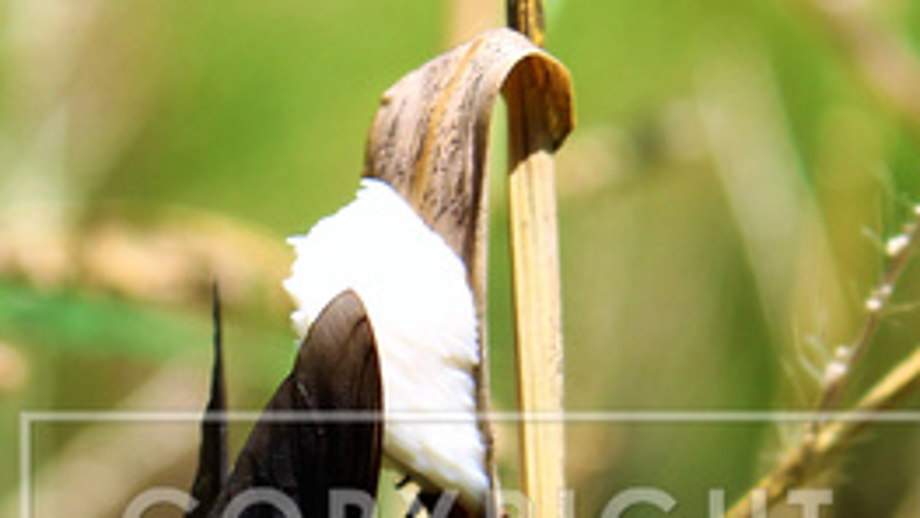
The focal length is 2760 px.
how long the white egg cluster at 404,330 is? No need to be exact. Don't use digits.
One centimetre
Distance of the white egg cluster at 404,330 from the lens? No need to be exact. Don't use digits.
Nine centimetres
